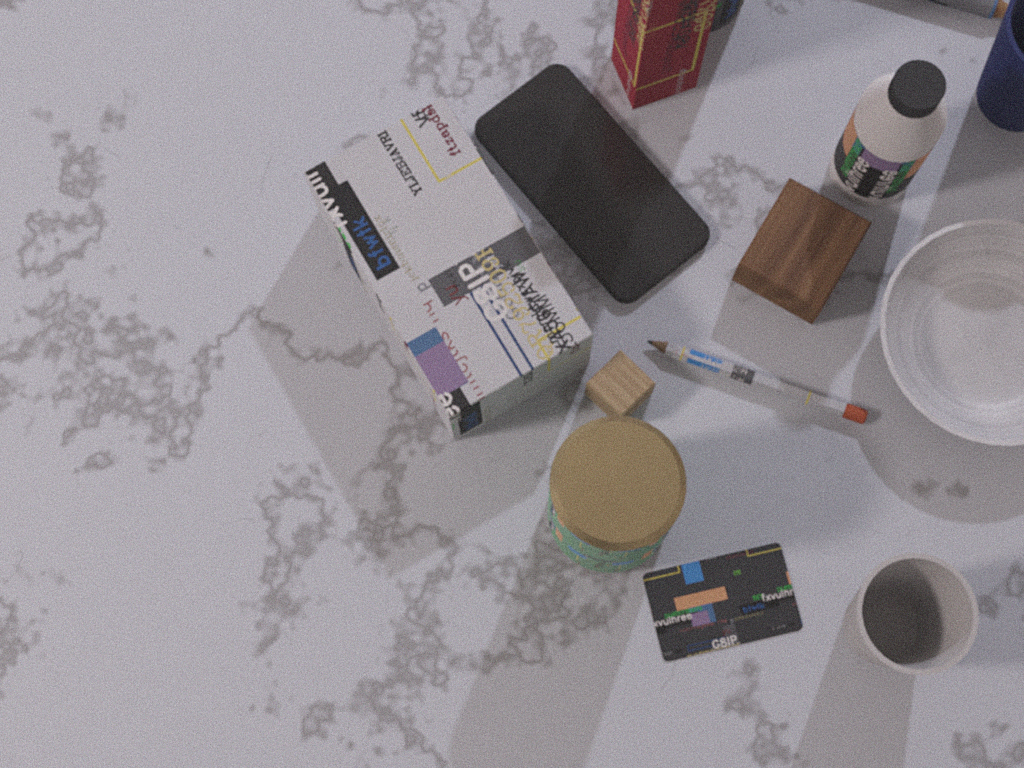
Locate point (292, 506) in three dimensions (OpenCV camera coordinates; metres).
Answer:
(-0.134, 0.075, 0.914)

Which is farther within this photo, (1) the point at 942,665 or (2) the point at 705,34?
(2) the point at 705,34

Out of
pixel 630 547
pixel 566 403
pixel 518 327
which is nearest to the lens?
pixel 630 547

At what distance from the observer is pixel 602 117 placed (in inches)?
37.91

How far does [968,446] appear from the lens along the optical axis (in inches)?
36.12

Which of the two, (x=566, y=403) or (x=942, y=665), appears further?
(x=566, y=403)

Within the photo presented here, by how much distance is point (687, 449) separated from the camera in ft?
3.016

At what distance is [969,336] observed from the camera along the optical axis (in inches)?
36.60

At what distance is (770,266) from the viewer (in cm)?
91.2

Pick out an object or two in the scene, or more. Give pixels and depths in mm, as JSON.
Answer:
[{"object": "card", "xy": [722, 602], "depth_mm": 896}, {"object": "cup", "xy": [913, 615], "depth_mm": 890}]

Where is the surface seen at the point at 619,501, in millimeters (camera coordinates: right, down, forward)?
(57, 63, 801)

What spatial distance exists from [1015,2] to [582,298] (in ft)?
1.022

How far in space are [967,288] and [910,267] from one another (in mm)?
46

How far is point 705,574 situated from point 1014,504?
0.193 m

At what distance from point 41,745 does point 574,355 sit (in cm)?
38.9

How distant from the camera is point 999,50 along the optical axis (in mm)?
898

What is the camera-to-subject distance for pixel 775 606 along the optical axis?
2.937 feet

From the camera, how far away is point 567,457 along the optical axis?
0.807m
